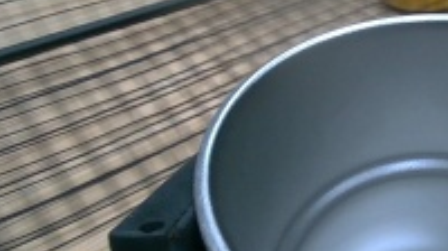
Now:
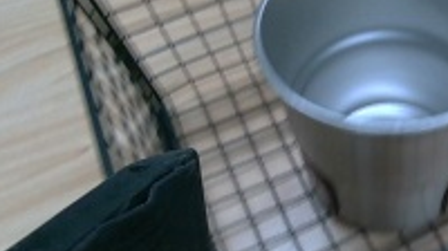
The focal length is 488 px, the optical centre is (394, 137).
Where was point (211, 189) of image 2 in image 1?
out of view
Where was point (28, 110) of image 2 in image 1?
out of view
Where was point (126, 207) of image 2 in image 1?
on the gripper
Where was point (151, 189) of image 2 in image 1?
on the gripper
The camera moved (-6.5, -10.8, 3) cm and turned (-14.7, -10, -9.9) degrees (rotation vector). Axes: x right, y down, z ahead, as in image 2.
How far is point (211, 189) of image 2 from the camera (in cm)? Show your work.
Same point in image 1: out of view, so can't triangulate
Depth ≈ 20.6 cm
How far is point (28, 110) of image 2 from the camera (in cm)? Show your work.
Same point in image 1: out of view, so can't triangulate
Depth ≈ 22.9 cm
